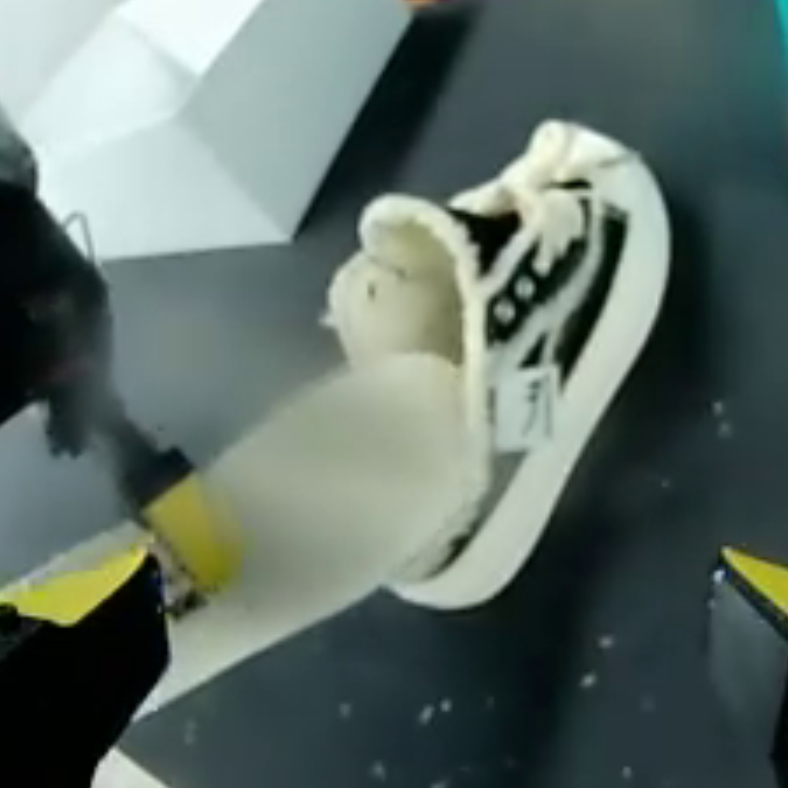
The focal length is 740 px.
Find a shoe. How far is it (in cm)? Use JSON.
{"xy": [527, 281], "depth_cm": 31.3}
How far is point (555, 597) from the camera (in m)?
0.307
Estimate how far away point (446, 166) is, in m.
0.524
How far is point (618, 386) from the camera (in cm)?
35.5
